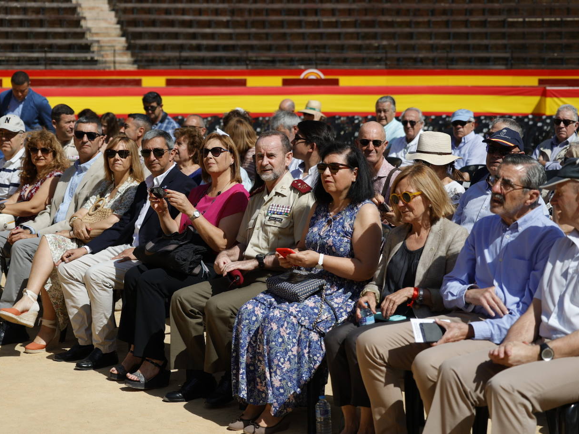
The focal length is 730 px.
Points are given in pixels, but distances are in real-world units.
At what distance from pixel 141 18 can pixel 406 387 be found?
1615cm

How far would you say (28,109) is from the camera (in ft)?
27.8

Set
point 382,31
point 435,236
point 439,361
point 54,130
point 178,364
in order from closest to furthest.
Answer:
point 439,361, point 435,236, point 178,364, point 54,130, point 382,31

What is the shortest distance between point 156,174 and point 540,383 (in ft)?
10.8

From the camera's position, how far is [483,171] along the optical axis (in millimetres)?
5054

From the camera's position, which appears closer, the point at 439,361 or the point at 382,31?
the point at 439,361

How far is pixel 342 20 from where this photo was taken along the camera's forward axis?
18712 millimetres

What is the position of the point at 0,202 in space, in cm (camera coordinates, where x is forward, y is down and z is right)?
(614, -13, -244)

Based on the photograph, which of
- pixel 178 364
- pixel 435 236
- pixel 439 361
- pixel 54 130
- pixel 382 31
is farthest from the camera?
pixel 382 31

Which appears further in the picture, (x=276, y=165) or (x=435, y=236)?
(x=276, y=165)

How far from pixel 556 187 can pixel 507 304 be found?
1.84 feet

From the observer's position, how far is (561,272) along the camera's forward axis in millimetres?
2958

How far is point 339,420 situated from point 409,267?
960 millimetres

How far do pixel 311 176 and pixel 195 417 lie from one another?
1864 mm

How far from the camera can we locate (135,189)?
17.9 ft

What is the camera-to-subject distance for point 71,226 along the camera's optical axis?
546 cm

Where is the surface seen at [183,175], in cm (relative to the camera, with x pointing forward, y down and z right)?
(523, -30, -76)

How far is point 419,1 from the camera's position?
19325 mm

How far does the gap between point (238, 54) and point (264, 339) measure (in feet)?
47.2

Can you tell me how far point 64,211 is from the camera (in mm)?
5920

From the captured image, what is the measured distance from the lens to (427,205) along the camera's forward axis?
11.8 ft

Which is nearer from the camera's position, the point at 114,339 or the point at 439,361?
the point at 439,361

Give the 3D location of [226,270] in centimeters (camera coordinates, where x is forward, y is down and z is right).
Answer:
(427, 31, -37)
